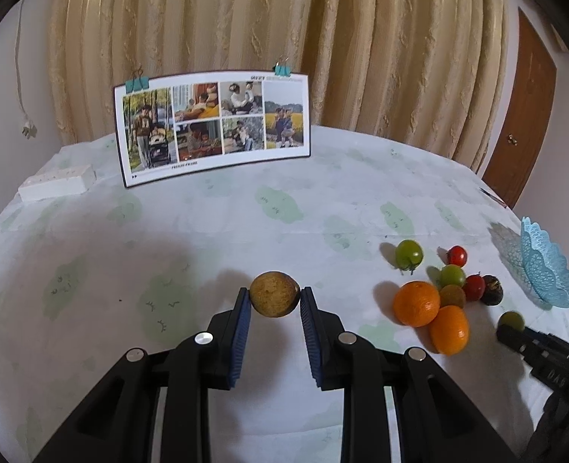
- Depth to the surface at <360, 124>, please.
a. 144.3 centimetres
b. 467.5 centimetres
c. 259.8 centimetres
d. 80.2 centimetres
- d.
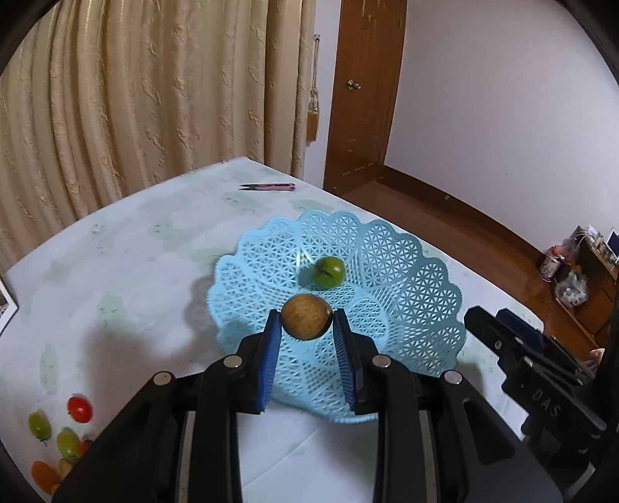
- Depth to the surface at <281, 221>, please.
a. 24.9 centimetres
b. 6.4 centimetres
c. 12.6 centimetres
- a.
